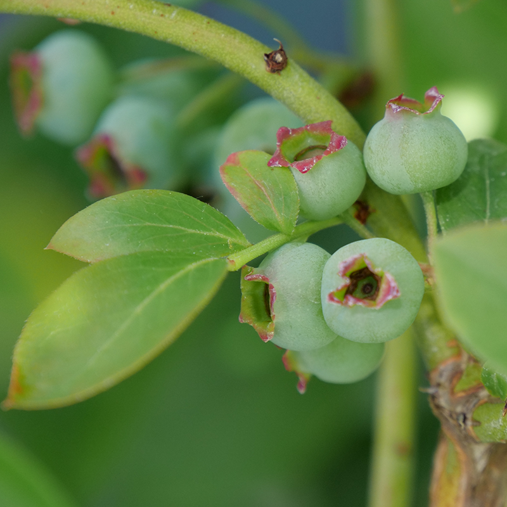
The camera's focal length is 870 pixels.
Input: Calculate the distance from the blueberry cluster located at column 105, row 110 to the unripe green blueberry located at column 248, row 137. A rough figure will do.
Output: roughly 2cm
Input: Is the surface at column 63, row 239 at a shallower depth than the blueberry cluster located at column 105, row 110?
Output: yes
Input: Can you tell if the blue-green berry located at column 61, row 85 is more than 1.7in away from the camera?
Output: yes
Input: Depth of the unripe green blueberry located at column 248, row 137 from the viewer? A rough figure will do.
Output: roughly 8cm
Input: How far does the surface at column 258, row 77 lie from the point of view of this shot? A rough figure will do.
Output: roughly 6cm
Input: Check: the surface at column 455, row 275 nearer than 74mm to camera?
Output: yes
